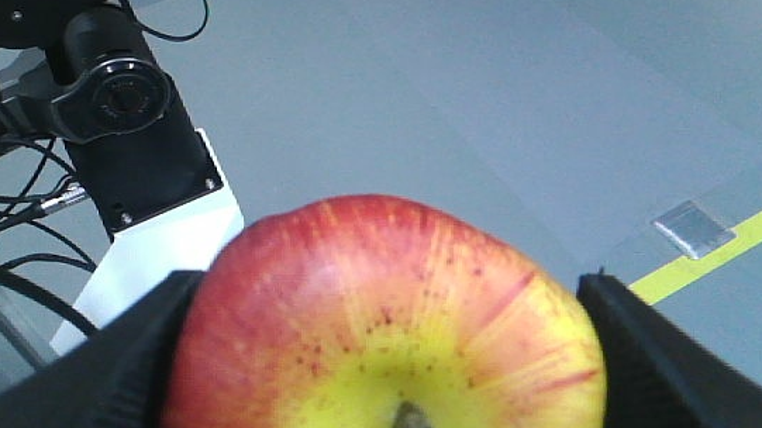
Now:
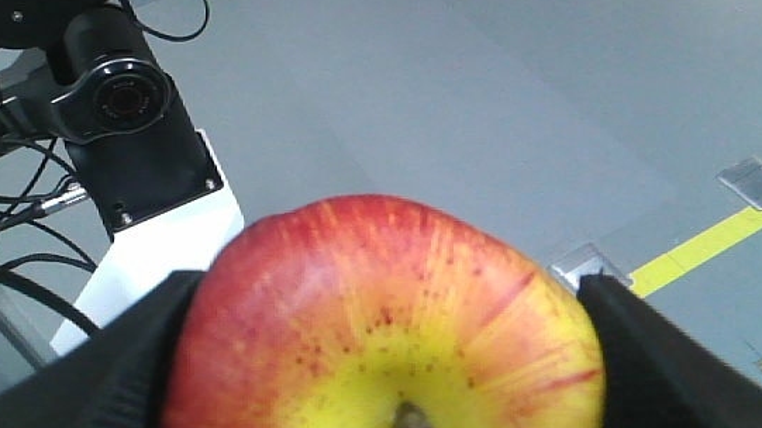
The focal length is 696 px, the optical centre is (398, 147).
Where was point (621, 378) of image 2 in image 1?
on the gripper
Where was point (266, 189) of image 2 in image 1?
[367, 149]
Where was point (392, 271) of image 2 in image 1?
moved
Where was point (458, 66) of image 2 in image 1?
[540, 37]
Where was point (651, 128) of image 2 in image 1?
[738, 95]
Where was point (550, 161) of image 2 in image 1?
[641, 124]
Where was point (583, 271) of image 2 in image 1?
[686, 224]
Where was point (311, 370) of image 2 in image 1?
moved
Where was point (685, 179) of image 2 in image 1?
out of view
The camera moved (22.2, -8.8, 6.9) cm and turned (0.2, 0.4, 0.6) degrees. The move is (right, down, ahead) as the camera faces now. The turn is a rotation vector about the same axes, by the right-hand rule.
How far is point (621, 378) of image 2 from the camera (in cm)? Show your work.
In image 1: it moves with the camera, so can't triangulate
Estimated depth ≈ 9.9 cm
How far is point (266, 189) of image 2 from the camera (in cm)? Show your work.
In image 1: (367, 149)
Lens distortion: small
Corrected for the turn = (367, 149) rotated by (-0.2, -0.4, -0.6) degrees = (362, 152)
Parallax in x = 362 − 266 = 96 px
Pixels from centre = 362 − 398 = -36 px
Depth = (focal length × move right − pixels from centre × move ahead) ÷ parallax = (696 × 22.2 − (-36) × 6.9) ÷ 96 = (15451.2 − (-248.4)) ÷ 96 = 15699.6 ÷ 96 = 163.5 cm
